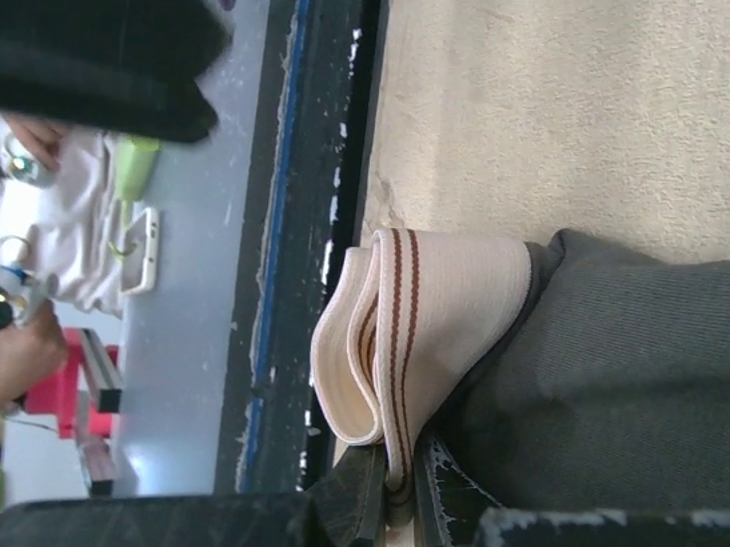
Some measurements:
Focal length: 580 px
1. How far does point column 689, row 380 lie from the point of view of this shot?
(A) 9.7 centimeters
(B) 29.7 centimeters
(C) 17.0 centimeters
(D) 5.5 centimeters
A
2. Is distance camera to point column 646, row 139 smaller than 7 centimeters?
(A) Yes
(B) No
B
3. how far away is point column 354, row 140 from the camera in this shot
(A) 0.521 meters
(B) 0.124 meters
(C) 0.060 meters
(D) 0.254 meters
D
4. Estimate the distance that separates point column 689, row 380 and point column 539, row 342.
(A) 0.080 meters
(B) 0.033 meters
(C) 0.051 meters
B
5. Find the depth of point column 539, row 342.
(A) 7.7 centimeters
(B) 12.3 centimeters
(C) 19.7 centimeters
B
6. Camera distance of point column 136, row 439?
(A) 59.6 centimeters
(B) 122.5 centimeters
A
